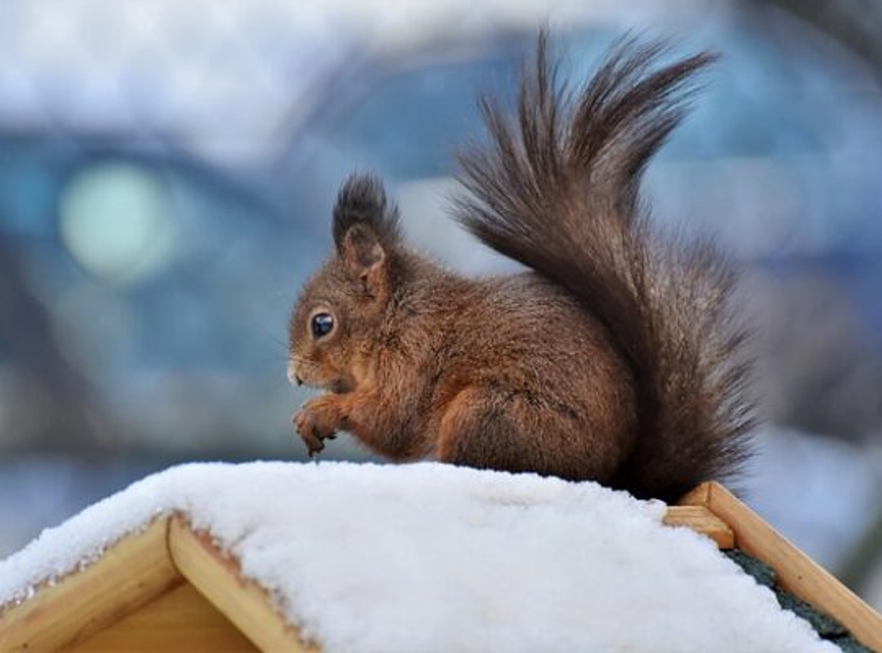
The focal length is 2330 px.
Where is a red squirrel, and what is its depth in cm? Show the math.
Pixel: (547, 325)
Edge pixels: (296, 423), (708, 244)
Apparent size = sqrt((708 - 296)**2 + (423 - 244)**2) = 449 px
Actual size ~ 18.5 cm
Depth = focal length * actual size / apparent size = 2330 * 18.5 / 449 = 96.0 cm
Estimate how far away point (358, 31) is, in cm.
136.7
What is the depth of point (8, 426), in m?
1.38
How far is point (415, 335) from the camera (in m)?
0.99
